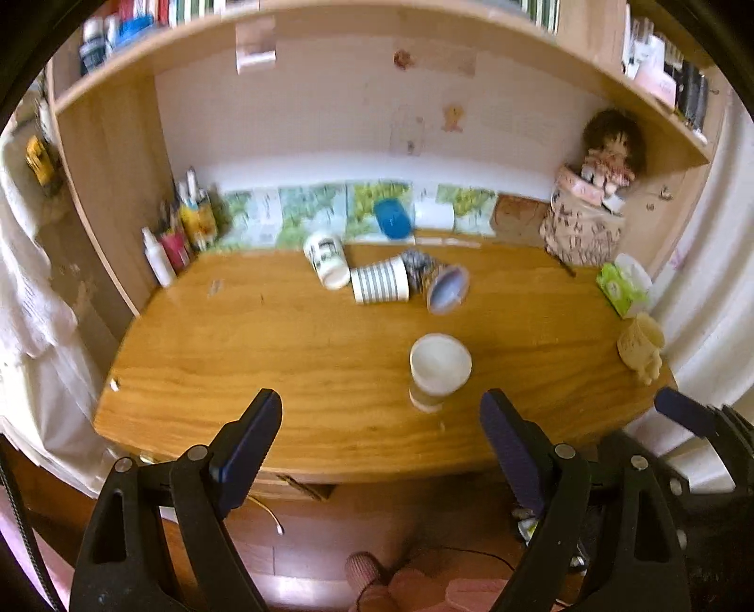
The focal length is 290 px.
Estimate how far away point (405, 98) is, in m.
0.467
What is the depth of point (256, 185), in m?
0.587
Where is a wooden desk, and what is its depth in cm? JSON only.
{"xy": [264, 349], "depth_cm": 42.5}
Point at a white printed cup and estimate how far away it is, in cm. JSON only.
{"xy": [326, 260], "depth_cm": 48.8}
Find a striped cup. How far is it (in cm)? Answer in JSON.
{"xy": [380, 280], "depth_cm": 45.8}
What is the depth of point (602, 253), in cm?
59.7
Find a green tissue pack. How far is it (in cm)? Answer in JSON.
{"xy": [622, 287], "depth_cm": 49.1}
